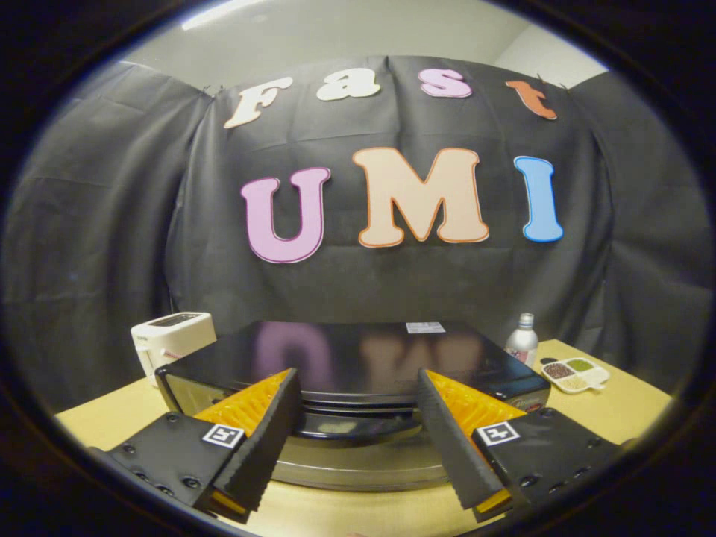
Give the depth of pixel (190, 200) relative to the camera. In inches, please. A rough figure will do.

roughly 28in

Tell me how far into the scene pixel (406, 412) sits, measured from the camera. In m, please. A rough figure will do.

roughly 0.13m

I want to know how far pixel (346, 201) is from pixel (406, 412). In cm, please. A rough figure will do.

roughly 58cm

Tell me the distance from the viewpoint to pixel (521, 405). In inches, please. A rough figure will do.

roughly 5in

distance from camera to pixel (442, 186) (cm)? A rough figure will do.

roughly 58cm

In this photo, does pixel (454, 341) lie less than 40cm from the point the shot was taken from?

yes

